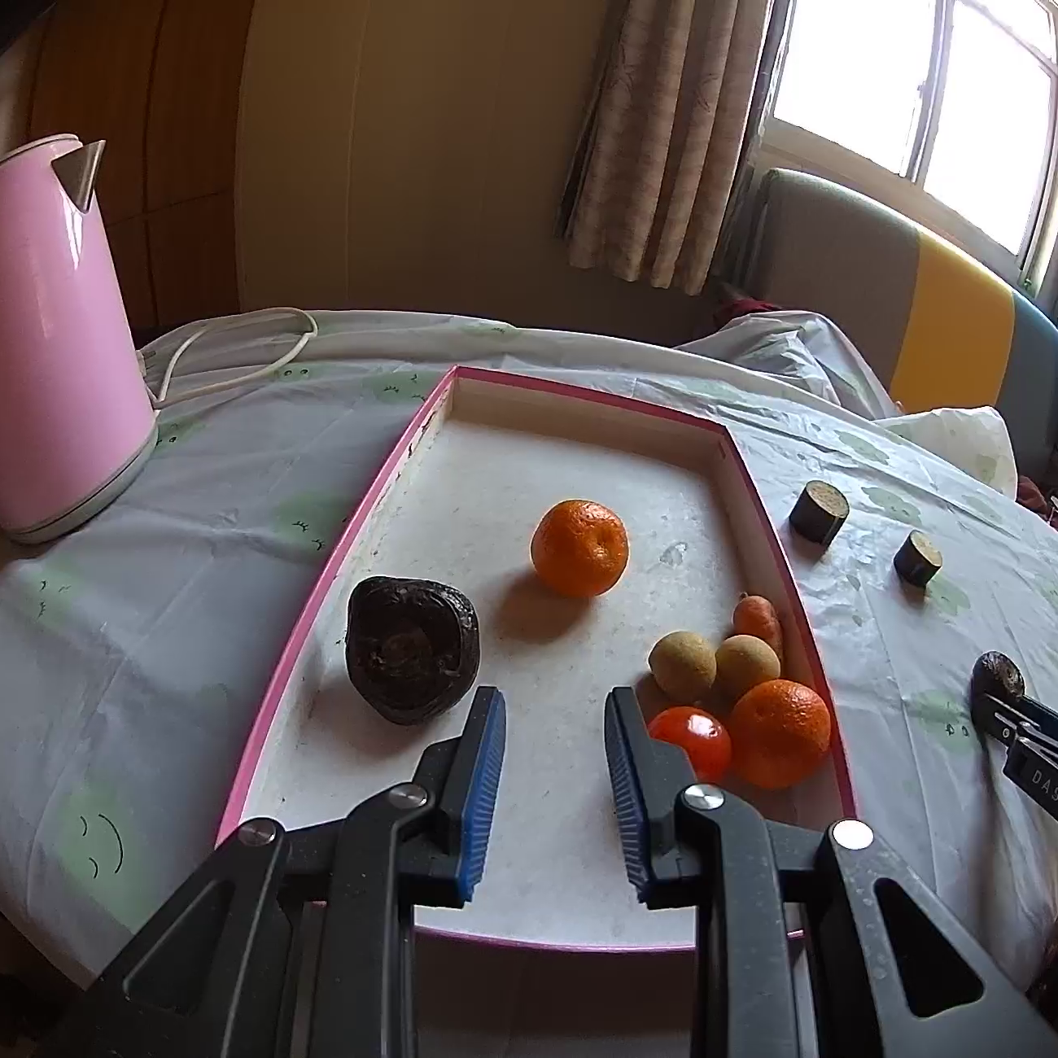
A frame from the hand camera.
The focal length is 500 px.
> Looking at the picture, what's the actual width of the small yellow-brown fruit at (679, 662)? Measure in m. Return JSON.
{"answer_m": 0.025}
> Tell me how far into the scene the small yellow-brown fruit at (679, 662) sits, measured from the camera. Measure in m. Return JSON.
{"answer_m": 0.178}
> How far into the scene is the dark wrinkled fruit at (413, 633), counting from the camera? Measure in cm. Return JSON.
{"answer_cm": 15.5}
